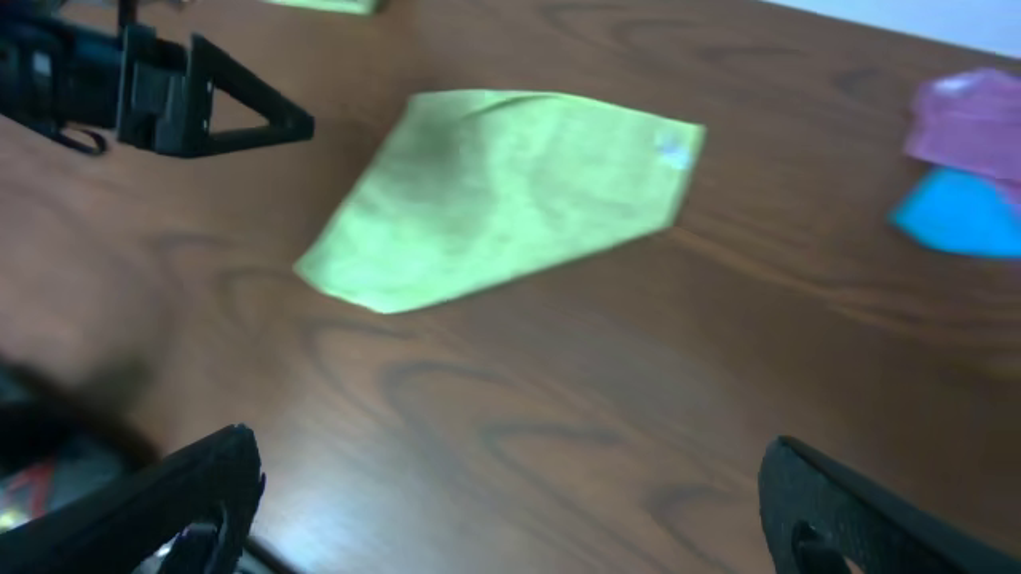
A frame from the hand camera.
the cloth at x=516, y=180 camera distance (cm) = 52.0
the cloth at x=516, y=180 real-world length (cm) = 37.7
